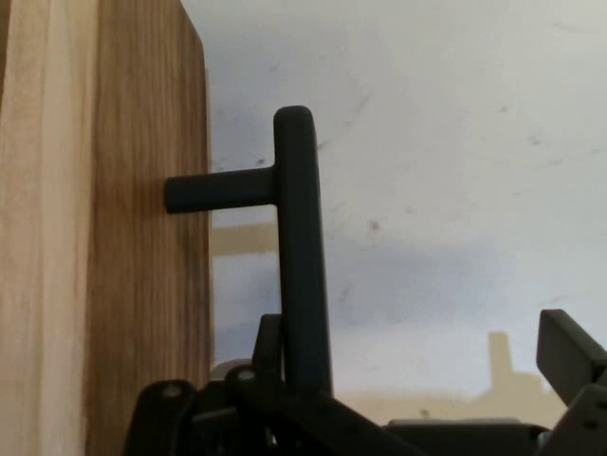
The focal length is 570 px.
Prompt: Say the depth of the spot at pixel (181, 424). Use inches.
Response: 4.3

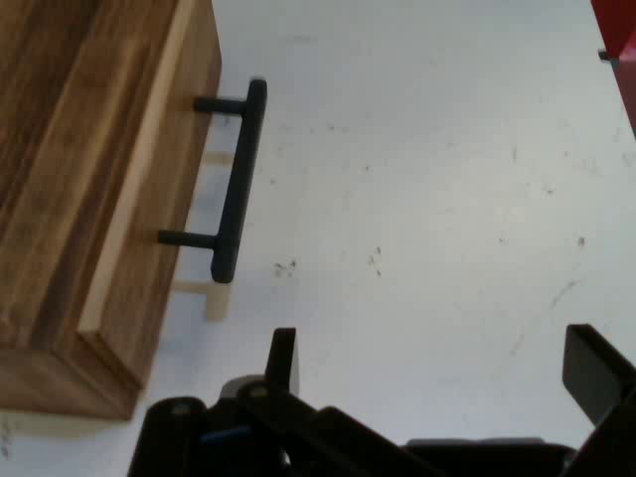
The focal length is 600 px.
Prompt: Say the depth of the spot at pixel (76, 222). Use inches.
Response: 13.5

